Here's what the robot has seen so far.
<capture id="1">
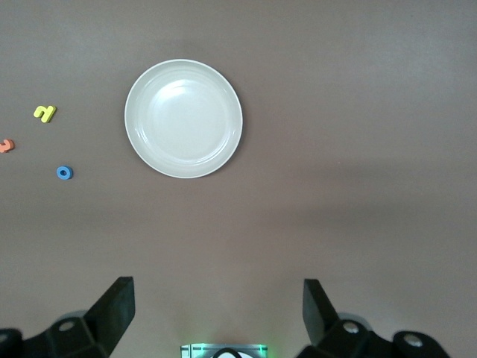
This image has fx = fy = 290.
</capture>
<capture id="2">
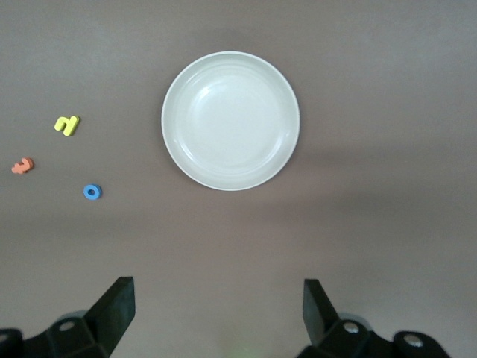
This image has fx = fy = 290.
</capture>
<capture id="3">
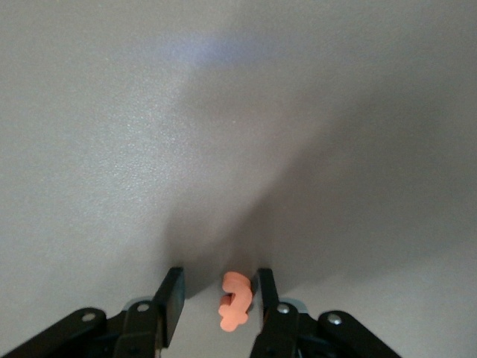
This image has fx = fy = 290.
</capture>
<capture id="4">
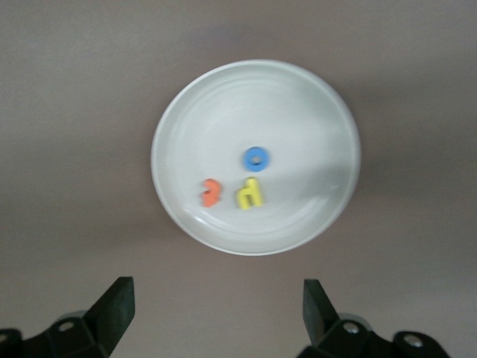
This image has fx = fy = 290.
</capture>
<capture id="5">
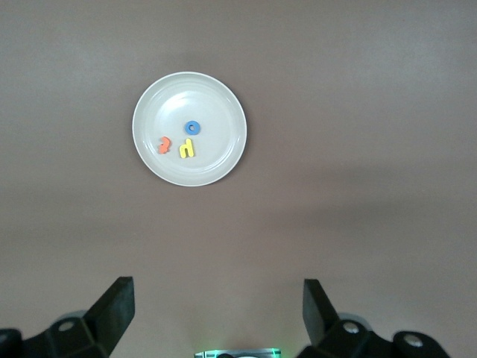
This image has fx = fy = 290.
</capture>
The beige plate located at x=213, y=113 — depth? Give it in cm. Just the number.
51.6
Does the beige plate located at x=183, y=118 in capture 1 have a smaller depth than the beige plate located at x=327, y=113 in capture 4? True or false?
False
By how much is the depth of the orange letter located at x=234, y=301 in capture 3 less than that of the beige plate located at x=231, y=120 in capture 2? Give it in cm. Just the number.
28.5
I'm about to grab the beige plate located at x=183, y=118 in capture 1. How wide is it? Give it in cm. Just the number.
20.0
